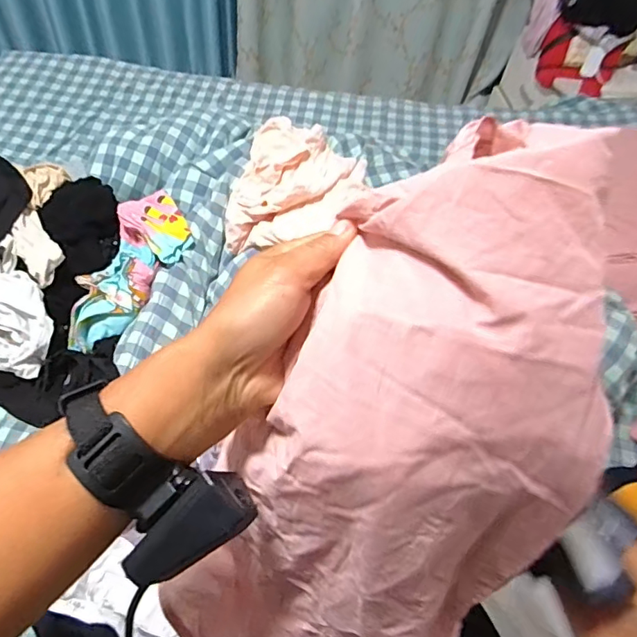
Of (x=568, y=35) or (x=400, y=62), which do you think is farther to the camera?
(x=400, y=62)

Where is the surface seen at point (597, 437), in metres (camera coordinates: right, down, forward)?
(0.120, 0.052, 0.226)

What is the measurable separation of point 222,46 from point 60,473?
227.9 centimetres

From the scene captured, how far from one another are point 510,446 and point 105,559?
78.0 centimetres

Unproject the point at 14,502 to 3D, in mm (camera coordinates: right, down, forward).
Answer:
(-143, 87, 224)

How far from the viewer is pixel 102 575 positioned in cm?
76.2

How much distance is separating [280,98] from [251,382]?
5.099 ft

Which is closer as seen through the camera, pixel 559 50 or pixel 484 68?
pixel 559 50

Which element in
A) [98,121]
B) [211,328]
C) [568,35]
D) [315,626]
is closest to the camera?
[211,328]

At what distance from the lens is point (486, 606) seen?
0.674 meters

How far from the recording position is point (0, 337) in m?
0.938

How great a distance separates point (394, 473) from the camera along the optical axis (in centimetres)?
22.4

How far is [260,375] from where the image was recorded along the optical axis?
0.259m

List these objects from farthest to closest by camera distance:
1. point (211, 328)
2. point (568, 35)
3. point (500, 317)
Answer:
1. point (568, 35)
2. point (211, 328)
3. point (500, 317)

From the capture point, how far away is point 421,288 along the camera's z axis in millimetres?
228

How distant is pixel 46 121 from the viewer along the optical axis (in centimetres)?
148.6

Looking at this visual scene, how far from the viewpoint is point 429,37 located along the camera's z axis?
2.069 metres

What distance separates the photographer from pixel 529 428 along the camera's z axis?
215 millimetres

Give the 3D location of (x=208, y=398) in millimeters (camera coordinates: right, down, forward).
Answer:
(-56, 41, 252)

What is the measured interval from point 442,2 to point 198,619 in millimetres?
2161

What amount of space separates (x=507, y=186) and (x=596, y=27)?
1904 millimetres

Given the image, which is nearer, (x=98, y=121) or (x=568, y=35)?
(x=98, y=121)

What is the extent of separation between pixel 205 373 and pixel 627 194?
126.4 cm
